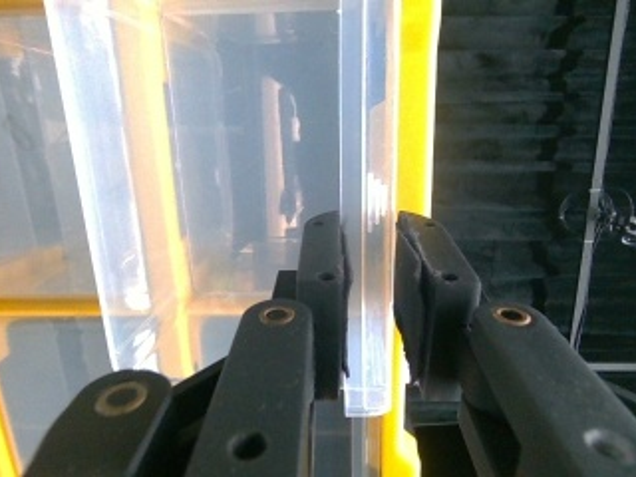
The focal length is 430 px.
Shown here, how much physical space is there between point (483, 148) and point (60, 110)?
197.4cm

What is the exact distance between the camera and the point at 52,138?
17.5 centimetres

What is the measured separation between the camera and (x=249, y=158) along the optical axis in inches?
6.71

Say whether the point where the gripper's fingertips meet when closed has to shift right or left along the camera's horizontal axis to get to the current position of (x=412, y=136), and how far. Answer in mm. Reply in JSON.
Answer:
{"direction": "right", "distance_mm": 20}

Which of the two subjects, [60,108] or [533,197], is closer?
[60,108]

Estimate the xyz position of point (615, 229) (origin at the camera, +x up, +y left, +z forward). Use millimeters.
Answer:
(41, -1348, 1893)

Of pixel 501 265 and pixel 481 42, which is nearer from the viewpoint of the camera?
pixel 481 42

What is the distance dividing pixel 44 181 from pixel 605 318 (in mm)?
2412

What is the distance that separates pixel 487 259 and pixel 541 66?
0.883 m

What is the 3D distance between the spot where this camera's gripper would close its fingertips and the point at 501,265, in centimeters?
206.9

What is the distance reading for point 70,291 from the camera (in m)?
0.192

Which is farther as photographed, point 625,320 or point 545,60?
point 625,320

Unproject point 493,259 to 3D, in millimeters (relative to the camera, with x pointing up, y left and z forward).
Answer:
(-98, -827, 1992)

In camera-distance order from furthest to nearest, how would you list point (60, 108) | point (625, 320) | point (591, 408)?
point (625, 320) > point (60, 108) > point (591, 408)

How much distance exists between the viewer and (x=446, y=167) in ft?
6.382

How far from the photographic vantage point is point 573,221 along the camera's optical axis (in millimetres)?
1930

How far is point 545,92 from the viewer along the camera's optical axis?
73.21 inches

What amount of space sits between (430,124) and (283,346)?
110 millimetres

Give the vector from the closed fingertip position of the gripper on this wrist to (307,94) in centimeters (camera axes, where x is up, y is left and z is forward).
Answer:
(6.3, 1.7, 5.0)

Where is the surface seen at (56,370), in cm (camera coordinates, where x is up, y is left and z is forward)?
(-6.1, 12.0, 20.1)

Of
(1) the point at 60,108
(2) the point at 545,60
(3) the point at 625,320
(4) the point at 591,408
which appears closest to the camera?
(4) the point at 591,408

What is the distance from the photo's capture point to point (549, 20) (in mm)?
1817

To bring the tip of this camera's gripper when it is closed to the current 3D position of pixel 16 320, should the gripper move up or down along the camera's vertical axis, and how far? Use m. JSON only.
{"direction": "down", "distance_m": 0.028}

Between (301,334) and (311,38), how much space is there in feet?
0.403

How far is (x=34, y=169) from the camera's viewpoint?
17.9 centimetres

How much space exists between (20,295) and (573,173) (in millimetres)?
2161

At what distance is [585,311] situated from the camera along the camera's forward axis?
201.9 centimetres
